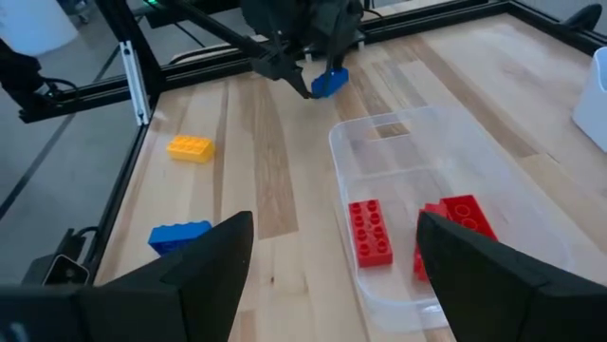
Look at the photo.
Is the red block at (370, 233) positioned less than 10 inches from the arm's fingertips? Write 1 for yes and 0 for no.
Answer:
1
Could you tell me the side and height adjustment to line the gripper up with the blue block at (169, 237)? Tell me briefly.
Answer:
6.1 inches left and 4.8 inches down in the gripper's frame.
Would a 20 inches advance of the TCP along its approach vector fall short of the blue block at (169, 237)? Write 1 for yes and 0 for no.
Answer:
0
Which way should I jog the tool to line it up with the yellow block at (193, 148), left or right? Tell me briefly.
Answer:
left
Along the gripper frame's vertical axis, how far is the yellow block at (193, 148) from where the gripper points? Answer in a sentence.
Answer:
The up/down move of the end effector in its own frame that lines it up with the yellow block at (193, 148) is 2.7 inches down.
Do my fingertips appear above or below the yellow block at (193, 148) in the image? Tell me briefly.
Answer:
The fingertips appear below the yellow block at (193, 148) in the image.
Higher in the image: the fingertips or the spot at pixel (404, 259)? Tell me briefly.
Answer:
In the image, the fingertips appear higher than the spot at pixel (404, 259).
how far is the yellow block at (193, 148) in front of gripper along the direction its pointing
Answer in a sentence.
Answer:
It's 12.8 inches.
